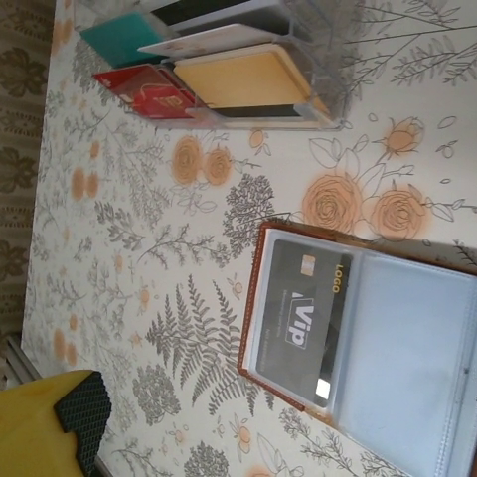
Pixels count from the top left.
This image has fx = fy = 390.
What left-right shift would put the TCP in line with the wallet located at [416, 338]?
a. left: 5.6 centimeters b. right: 5.6 centimeters
b. right: 5.6 centimeters
What left-right shift would put the TCP in line with the tray located at [328, 98]?
a. left: 2.1 centimeters b. right: 2.1 centimeters
b. right: 2.1 centimeters
What's the approach-axis offset to the tray located at [328, 98] from the fingertips?
a. 64.1 centimeters b. 14.6 centimeters c. 30.6 centimeters
b. 14.6 centimeters
